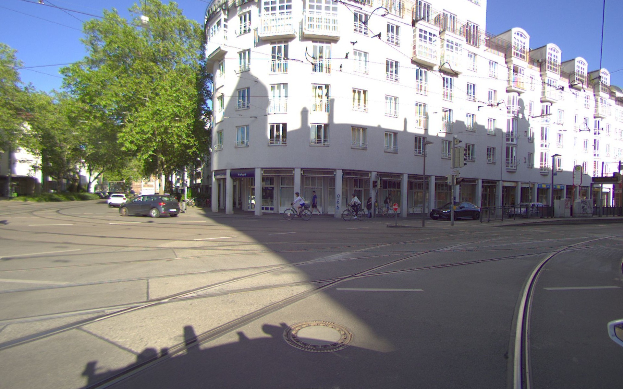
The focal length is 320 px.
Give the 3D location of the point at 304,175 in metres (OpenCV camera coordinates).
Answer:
(-0.80, -1.70, 26.35)

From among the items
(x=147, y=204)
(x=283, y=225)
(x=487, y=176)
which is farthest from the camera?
(x=487, y=176)

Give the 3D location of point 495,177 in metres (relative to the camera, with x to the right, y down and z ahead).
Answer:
(18.51, -1.88, 32.54)

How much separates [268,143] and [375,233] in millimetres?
14246

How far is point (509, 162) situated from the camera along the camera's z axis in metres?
35.2

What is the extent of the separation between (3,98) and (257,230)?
135ft

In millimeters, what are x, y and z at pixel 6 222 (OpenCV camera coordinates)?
(-10279, 819, 10672)

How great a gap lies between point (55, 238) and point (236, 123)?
1858 centimetres

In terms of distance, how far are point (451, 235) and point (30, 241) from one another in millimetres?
11666

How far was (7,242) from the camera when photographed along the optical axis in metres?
6.48

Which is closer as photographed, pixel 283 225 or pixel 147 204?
pixel 283 225

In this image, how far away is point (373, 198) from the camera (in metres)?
24.6

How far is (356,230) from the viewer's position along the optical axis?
11927mm

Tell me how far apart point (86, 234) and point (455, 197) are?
2853 cm

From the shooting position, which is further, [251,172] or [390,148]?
[390,148]

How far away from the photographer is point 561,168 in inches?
1544

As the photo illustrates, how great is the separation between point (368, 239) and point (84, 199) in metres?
73.1

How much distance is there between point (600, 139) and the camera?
146 feet

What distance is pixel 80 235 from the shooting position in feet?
26.1

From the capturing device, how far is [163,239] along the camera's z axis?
25.2 feet

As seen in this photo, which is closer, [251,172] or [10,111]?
[251,172]

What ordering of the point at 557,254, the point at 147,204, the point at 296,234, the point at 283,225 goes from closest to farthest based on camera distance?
1. the point at 557,254
2. the point at 296,234
3. the point at 283,225
4. the point at 147,204

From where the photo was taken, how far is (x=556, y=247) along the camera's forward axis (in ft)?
28.4
